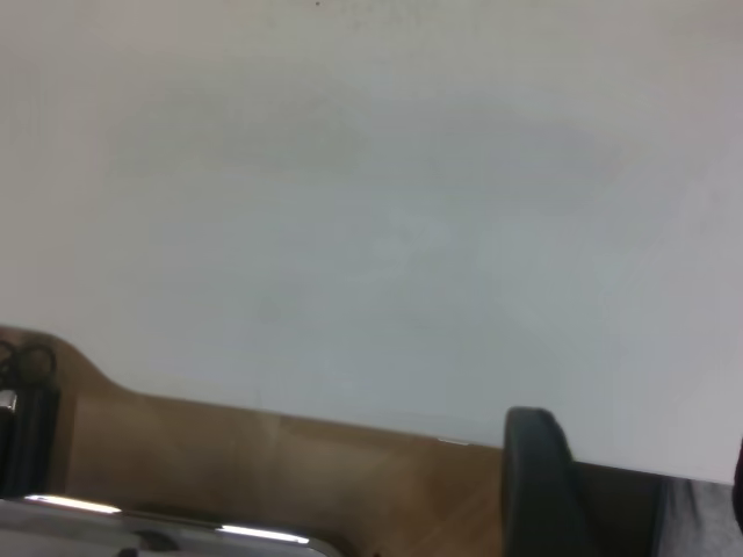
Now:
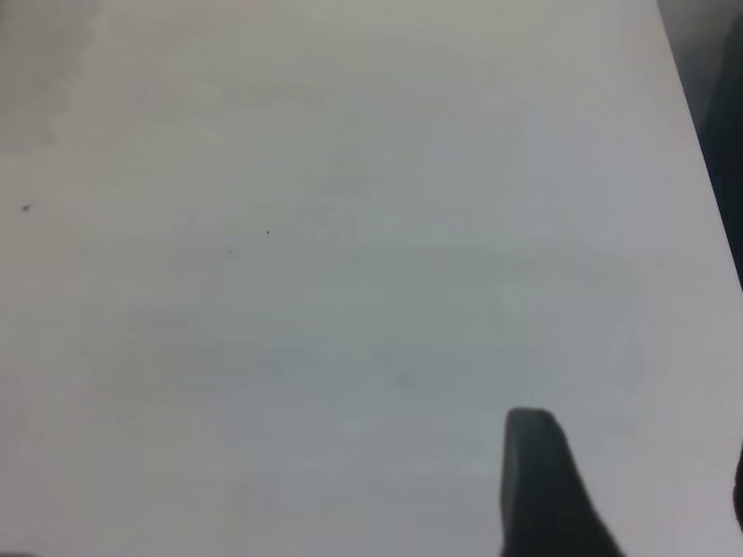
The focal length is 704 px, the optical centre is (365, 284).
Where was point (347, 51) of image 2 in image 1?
out of view
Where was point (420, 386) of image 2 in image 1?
[474, 214]
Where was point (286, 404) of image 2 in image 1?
[324, 214]
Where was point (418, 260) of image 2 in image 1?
[494, 61]
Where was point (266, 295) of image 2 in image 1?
[313, 84]
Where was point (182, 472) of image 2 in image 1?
[210, 273]
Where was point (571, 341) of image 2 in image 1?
[655, 182]
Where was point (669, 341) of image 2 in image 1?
out of view
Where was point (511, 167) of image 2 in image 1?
out of view
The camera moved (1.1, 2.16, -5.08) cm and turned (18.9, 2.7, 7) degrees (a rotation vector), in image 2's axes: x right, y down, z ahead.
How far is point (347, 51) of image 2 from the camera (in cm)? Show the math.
In image 1: out of view, so can't triangulate
Estimated depth ≈ 62.0 cm
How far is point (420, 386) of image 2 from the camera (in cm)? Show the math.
In image 1: (474, 214)
Lens distortion: small
Corrected for the turn = (474, 214) rotated by (-18.9, -2.7, -7) degrees = (447, 437)
Parallax in y = 437 - 386 = 51 px
Pixels from centre = 437 - 284 = 153 px
Depth = (focal length × move down - pixels from centre × move ahead) / parallax = (704 × 2.16 - 153 × (-5.08)) / 51 = (1520.64 - (-777.24)) / 51 = 2297.88 / 51 = 45.1 cm
